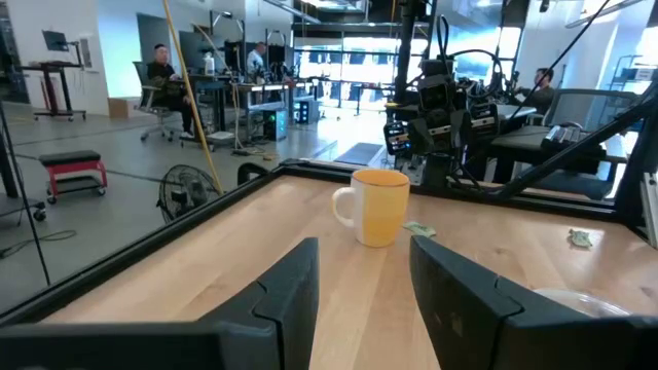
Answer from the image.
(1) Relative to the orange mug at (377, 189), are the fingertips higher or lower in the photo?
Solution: lower
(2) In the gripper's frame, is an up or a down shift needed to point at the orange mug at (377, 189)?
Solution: down
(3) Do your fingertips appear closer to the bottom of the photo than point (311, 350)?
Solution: no
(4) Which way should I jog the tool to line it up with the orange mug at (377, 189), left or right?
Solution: right
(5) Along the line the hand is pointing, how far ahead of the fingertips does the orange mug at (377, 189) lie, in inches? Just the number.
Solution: 13.2
